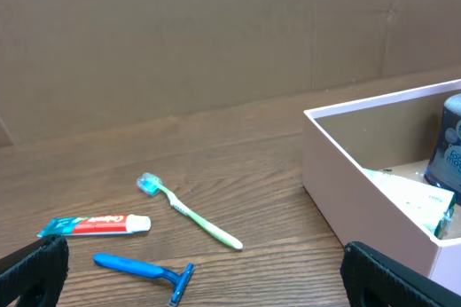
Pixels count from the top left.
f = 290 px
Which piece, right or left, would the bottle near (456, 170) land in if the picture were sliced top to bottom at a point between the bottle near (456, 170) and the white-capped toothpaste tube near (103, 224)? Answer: right
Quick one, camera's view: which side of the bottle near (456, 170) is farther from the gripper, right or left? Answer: right
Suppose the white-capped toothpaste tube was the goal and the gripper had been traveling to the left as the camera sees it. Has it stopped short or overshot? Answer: stopped short
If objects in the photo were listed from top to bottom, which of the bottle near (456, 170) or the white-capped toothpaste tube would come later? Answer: the white-capped toothpaste tube
